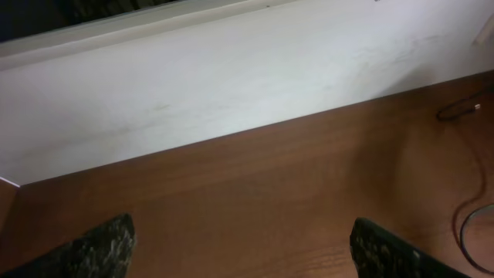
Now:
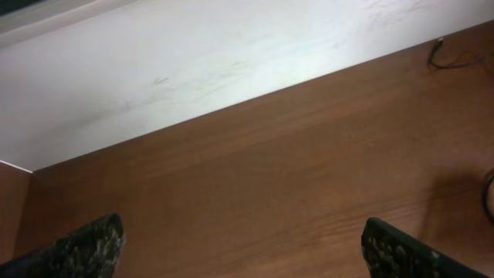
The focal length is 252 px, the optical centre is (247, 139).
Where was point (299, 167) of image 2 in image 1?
[288, 199]
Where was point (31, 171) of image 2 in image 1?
[18, 185]
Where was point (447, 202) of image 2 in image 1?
[426, 242]
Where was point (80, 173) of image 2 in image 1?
[69, 191]
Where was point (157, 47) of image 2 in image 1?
[163, 77]
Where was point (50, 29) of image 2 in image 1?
[66, 54]
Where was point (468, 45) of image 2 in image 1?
[444, 97]
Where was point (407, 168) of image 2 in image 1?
[390, 207]
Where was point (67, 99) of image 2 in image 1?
[69, 117]
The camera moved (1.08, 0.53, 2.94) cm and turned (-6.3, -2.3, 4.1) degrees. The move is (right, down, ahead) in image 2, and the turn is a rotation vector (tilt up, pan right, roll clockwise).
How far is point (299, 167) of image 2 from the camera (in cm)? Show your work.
Same point in image 1: (288, 199)
Lens distortion: small
With the camera's turn undone = (288, 199) rotated by (6.3, 2.3, -4.1) degrees = (301, 167)
Shift in x = 301 - 299 = 2 px, too small to triangulate
Depth by eye ≈ 61.8 cm
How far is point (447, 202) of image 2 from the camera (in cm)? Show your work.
Same point in image 1: (426, 242)
Lens distortion: small
With the camera's turn undone = (426, 242) rotated by (6.3, 2.3, -4.1) degrees = (441, 200)
Shift in x = 441 - 447 = -6 px, too small to triangulate
Depth by eye ≈ 51.6 cm
